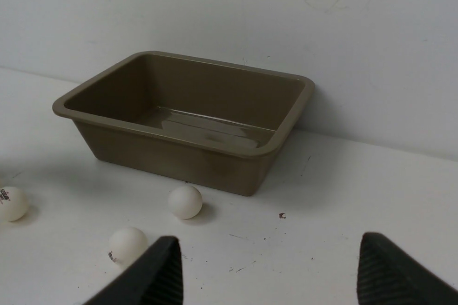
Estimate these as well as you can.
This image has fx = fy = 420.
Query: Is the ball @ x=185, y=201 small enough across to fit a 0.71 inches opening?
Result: No.
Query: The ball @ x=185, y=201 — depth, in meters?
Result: 0.495 meters.
